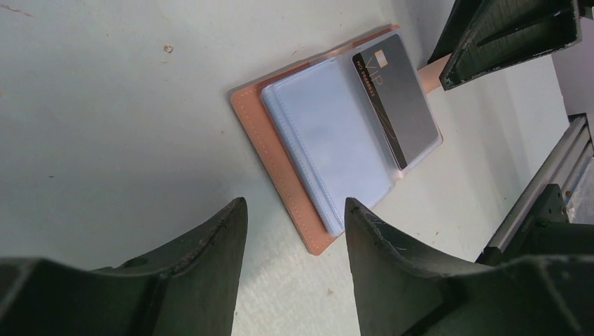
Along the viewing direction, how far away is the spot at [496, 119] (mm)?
That's 327 millimetres.
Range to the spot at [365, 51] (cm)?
Estimated at 20 centimetres.
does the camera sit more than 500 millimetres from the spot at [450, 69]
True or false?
false
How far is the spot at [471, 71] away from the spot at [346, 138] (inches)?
About 5 inches apart.
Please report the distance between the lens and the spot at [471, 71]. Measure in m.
That's 0.22 metres.
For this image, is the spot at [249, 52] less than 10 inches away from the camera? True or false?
true
